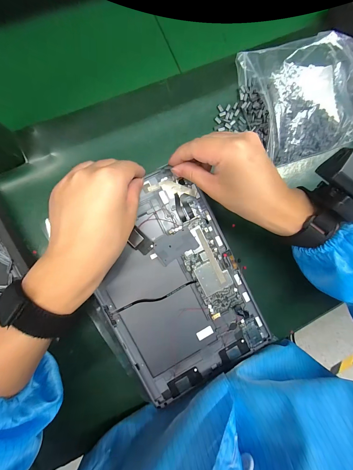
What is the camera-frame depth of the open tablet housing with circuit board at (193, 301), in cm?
27.8
